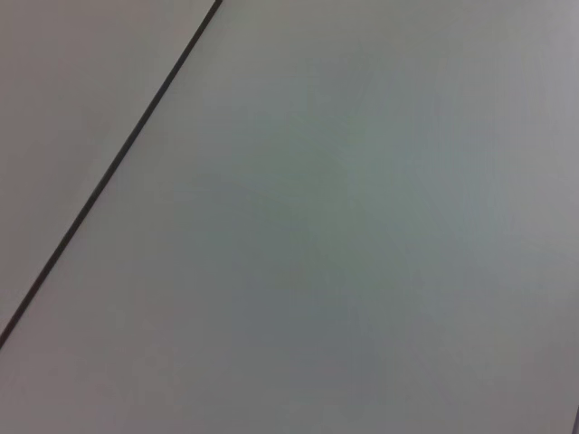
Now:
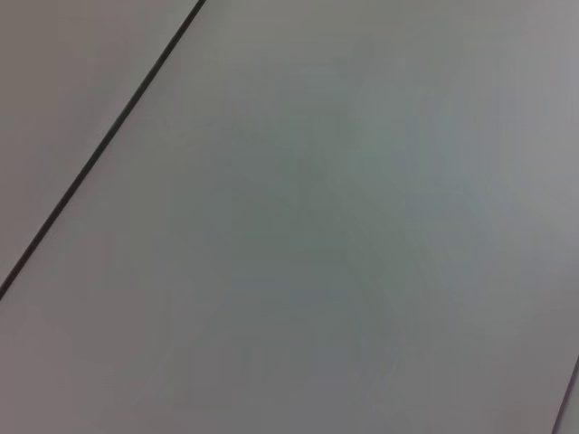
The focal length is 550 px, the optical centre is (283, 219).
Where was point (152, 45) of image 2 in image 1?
[131, 110]
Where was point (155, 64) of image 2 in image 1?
[134, 128]
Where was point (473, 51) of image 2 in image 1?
[453, 97]
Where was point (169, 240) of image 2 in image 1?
[155, 308]
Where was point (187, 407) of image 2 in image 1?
out of view
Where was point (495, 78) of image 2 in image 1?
[477, 122]
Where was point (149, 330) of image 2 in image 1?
[137, 407]
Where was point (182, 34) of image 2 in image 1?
[161, 97]
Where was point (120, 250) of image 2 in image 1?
[104, 322]
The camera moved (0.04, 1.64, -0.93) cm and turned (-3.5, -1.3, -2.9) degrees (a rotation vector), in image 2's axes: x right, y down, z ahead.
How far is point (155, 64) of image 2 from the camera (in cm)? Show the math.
Same point in image 1: (134, 128)
Lens distortion: small
Corrected for the turn = (134, 128) rotated by (3.5, 1.3, 2.9) degrees = (151, 87)
Parallax in y = 87 - 64 = 23 px
Pixels from centre = 87 - 219 = -132 px
Depth = (focal length * move down - pixels from centre * move ahead) / parallax = (550 * 1.64 - (-132) * (-0.93)) / 23 = (902 - 122.76) / 23 = 779.24 / 23 = 33.9 cm
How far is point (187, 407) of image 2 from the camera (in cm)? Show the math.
Same point in image 1: out of view, so can't triangulate
Depth by eye: about 33.3 cm
